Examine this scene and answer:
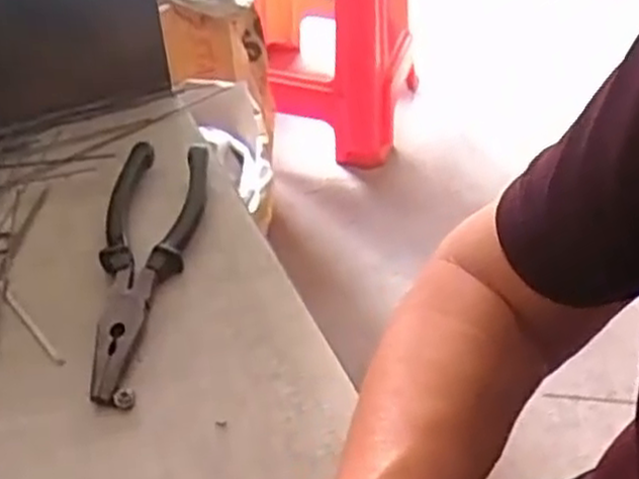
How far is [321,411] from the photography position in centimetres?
38.4

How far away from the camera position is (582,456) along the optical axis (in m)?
0.665

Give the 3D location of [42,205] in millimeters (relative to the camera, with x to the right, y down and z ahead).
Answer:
(-166, -20, 481)

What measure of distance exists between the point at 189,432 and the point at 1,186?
0.219 meters

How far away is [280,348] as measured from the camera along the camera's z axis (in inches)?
16.24

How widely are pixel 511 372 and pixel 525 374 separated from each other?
1.4 centimetres

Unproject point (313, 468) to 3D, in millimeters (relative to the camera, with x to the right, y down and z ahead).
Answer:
(-3, 106, 364)

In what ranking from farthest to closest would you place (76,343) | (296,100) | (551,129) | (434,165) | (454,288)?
(551,129) → (434,165) → (296,100) → (76,343) → (454,288)

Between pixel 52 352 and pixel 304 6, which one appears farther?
pixel 304 6

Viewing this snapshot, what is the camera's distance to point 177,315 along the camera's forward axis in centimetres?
42.7

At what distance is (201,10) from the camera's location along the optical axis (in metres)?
1.142

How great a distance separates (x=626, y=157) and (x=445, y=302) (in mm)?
99

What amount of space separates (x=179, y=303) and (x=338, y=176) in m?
1.300

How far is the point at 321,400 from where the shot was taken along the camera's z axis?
388 millimetres

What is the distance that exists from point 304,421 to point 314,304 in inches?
45.47

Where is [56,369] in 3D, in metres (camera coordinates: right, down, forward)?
(-0.133, 0.066, 0.404)

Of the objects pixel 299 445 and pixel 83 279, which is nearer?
pixel 299 445

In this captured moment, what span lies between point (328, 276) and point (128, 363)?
1.194 meters

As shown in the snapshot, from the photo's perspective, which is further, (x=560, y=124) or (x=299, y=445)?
(x=560, y=124)

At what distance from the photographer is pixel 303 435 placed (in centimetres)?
37.6

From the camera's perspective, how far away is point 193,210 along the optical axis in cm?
47.6

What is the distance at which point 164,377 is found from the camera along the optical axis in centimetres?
39.7

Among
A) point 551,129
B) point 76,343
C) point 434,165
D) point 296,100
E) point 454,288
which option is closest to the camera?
point 454,288
